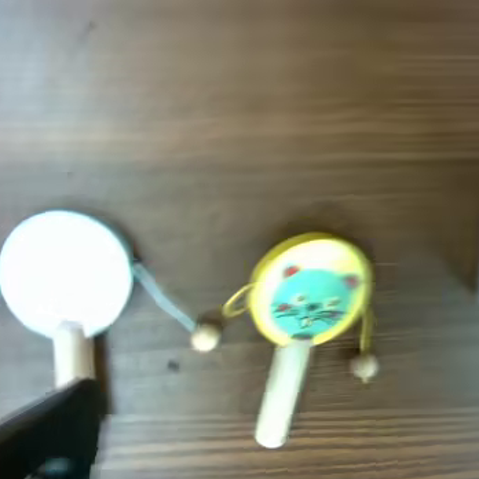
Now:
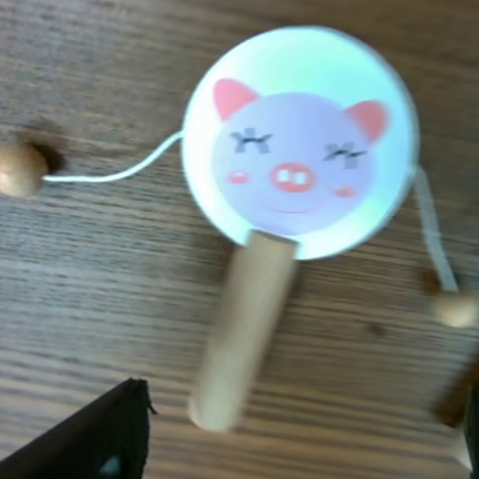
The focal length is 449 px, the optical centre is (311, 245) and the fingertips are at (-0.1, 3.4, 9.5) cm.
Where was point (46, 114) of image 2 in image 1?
out of view
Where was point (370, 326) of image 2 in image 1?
[167, 364]
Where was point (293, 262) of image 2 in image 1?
[83, 339]
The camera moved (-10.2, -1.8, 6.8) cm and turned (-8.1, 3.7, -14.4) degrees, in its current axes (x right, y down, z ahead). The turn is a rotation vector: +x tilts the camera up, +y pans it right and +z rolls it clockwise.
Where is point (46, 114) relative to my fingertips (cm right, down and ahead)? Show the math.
Same point in image 1: out of view, so can't triangulate
Depth by eye ≈ 10.2 cm
Right of the camera = (x − centre x) × depth ÷ focal length = (46 − 311) × 10.2 ÷ 449 = -6.0 cm
Down from the camera = (y − centre y) × depth ÷ focal length = (114 − 245) × 10.2 ÷ 449 = -3.0 cm
Offset = (right, down, depth) − fingertips = (-6.0, -3.0, 10.2) − (-0.1, 3.4, 9.5) = (-5.9, -6.4, 0.7) cm
Between the fingers? no
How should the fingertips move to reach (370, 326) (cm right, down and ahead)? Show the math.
Same point in image 1: (167, 364)
Lens distortion: small
Without the rotation = (167, 364) rotated by (8.1, -3.7, 14.4) degrees = (121, 258)
Parallax in x = 121 − 370 = -249 px
Pixels from centre = 121 − 311 = -190 px
Depth = (focal length × move right − pixels from centre × move ahead) ÷ parallax = (449 × (-10.2) − (-190) × 6.8) ÷ (-249) = (-4579.8 − (-1292)) ÷ (-249) = -3287.8 ÷ (-249) = 13.2 cm
Right of the camera = (x − centre x) × depth ÷ focal length = (370 − 311) × 13.2 ÷ 449 = 1.7 cm
Down from the camera = (y − centre y) × depth ÷ focal length = (326 − 245) × 13.2 ÷ 449 = 2.4 cm
Offset = (right, down, depth) − fingertips = (1.7, 2.4, 13.2) − (-0.1, 3.4, 9.5) = (1.8, -1.0, 3.7) cm
Between the fingers? no
